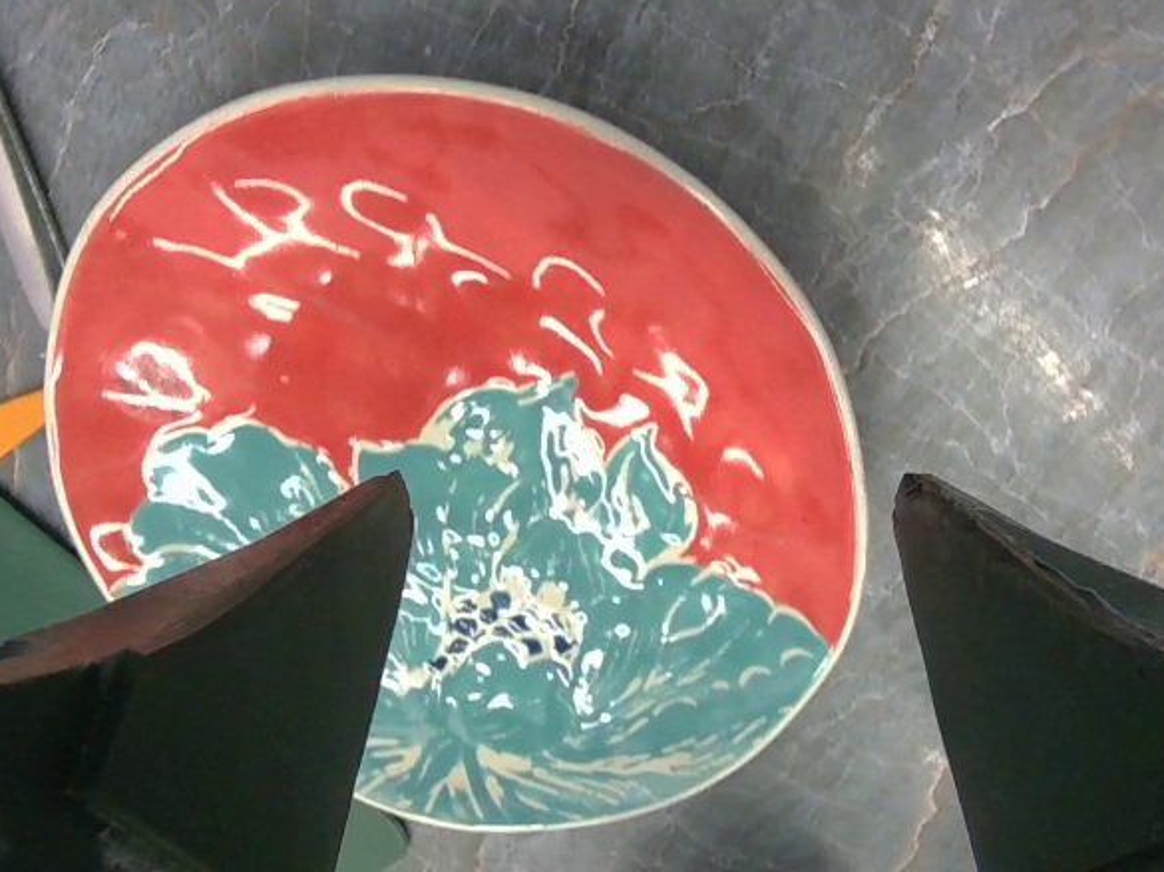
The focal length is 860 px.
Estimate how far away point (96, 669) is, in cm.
6.8
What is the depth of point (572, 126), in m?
0.178
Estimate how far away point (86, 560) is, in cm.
23.9
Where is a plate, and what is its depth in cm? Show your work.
Location: (402, 279)
Opposite edges: (129, 169), (799, 708)
Span in the image = √((799 − 129)² + (708 − 169)²) = 860 px
Actual span ≈ 21.0 cm
Distance from the camera = focal length × actual span / span in the image = 860 × 21.0 / 860 = 21.0 cm
